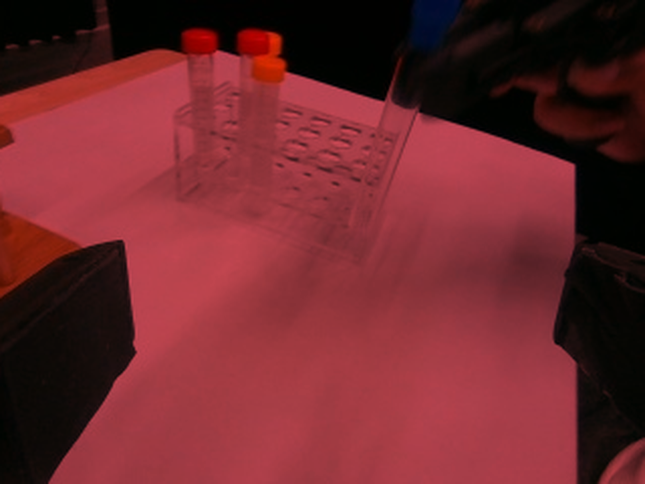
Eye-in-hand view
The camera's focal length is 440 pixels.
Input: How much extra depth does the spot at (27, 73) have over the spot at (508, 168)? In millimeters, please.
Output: 1362
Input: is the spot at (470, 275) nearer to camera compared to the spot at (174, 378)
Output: no
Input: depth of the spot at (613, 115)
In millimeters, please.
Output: 236
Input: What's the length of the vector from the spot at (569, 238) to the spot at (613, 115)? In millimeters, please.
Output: 178
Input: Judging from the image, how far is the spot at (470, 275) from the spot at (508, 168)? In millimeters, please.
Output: 201
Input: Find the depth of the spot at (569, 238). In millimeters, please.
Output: 390
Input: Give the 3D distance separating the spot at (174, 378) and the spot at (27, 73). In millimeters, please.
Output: 2173
